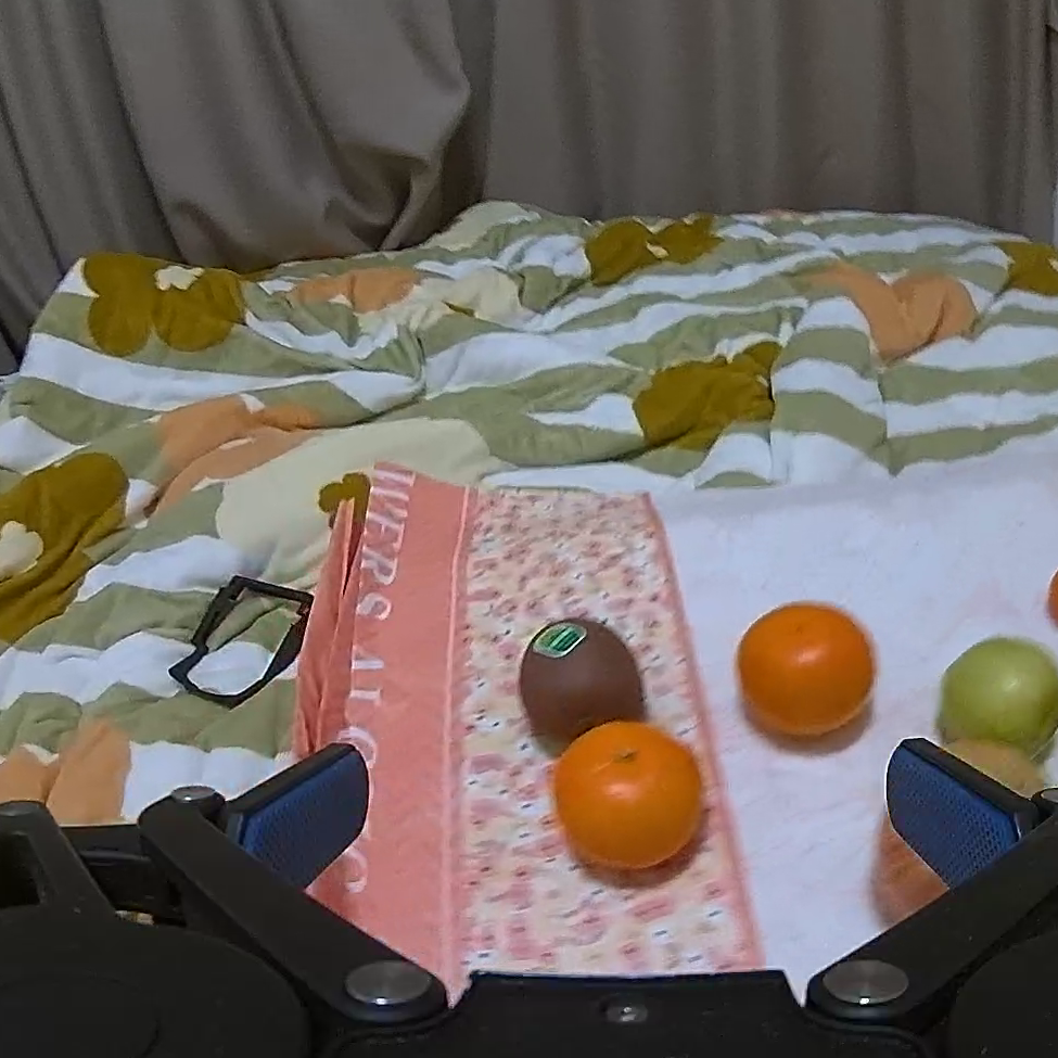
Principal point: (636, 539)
where is the small green sticker relative to the camera? answer as x, y, z in millimeters, using x right, y down, z forward.
Answer: (-30, 31, 340)
